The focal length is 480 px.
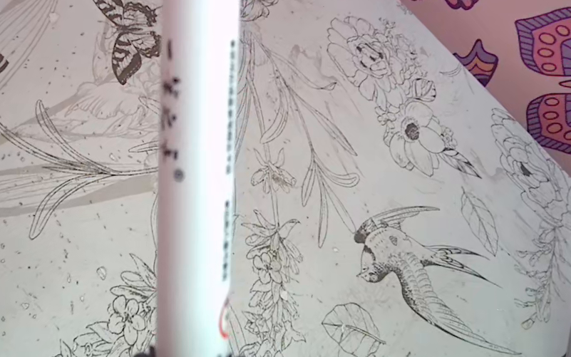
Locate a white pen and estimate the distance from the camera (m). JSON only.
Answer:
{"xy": [197, 137], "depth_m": 0.075}

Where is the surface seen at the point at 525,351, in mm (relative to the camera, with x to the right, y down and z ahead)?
(180, 122, 443)

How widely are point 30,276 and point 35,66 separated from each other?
12.9cm

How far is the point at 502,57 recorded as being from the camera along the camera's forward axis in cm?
63.7

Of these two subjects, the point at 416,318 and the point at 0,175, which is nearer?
the point at 0,175

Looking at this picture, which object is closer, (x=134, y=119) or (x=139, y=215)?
(x=139, y=215)

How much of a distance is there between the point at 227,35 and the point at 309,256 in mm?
292

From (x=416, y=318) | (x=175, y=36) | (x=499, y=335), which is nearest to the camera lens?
(x=175, y=36)

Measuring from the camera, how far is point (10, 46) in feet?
0.92

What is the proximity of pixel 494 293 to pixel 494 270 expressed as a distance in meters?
0.02

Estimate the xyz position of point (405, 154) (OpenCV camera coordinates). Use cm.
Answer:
(10.3, -2.4, 47.1)

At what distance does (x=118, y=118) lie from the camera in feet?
1.01

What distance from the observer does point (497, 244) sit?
487 millimetres

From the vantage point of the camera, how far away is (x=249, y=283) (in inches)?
12.45

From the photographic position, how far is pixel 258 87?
1.306 feet

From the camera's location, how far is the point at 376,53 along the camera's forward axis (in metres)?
0.52

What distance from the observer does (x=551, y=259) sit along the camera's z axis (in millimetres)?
523

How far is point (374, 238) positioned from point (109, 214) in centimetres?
21.0
